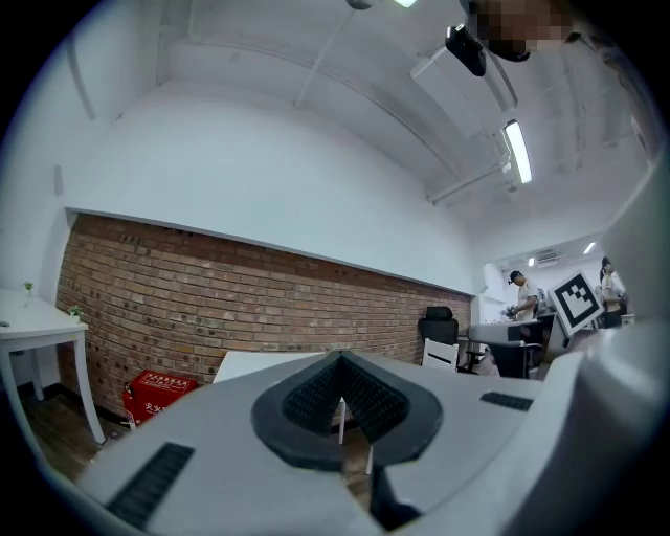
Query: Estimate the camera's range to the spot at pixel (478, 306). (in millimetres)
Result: 2487 millimetres
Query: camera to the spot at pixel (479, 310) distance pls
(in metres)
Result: 2.45 metres
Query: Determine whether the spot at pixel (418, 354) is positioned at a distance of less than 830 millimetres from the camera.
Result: no
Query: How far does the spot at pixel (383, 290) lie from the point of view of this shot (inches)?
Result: 57 inches
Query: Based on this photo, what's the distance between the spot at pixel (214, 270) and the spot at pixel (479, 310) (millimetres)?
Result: 4044 millimetres
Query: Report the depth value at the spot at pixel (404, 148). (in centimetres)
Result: 172 centimetres
